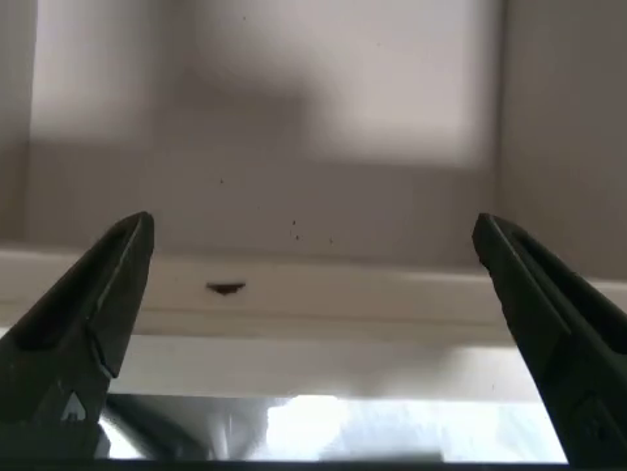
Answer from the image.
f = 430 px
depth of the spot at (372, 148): 28cm
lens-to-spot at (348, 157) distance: 28cm
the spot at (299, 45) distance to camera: 27cm
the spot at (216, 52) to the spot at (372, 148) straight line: 12cm
